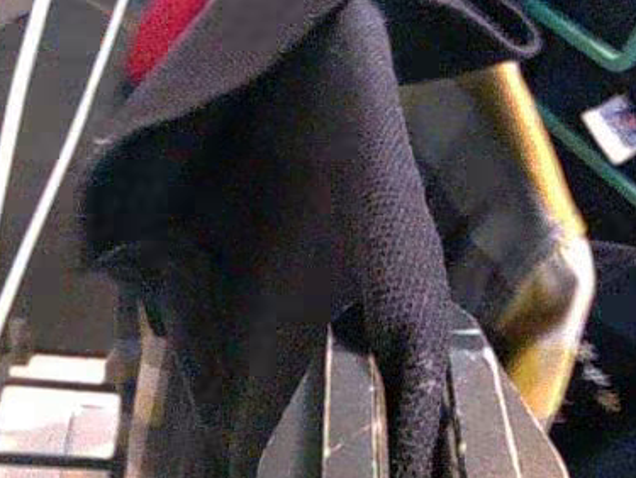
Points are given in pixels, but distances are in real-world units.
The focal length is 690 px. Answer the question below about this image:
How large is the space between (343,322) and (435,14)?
0.10m

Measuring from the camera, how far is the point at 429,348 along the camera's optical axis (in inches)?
3.11

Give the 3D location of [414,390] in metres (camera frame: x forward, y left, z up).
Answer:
(0.076, -0.011, -0.017)

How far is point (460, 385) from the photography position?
0.247ft

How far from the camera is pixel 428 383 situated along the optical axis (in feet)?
0.25

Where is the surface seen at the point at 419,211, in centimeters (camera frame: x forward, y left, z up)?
(9.6, -1.4, 0.4)

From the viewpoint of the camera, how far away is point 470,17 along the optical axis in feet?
0.53

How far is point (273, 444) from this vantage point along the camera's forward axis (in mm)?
74

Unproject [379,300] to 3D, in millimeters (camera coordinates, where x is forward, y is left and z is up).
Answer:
(84, -7, -8)

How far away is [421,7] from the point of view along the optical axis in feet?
0.50

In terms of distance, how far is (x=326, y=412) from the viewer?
0.07 m

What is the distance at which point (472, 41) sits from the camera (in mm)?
165

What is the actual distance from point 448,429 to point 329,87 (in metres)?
0.08

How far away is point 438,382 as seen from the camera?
0.252 feet
